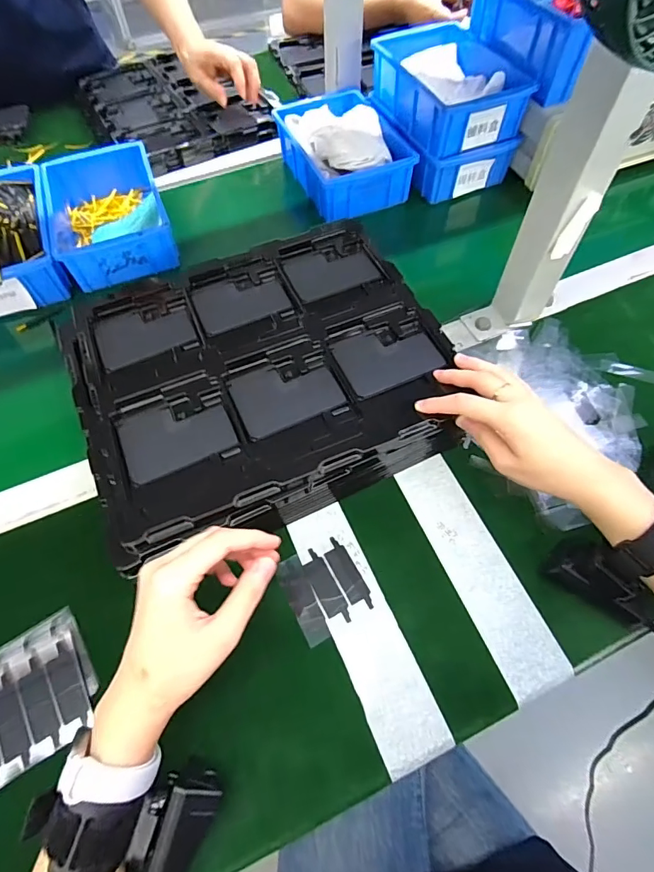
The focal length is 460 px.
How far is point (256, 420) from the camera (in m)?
0.420
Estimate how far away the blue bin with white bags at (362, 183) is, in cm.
64.1
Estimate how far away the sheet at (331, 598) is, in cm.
38.1
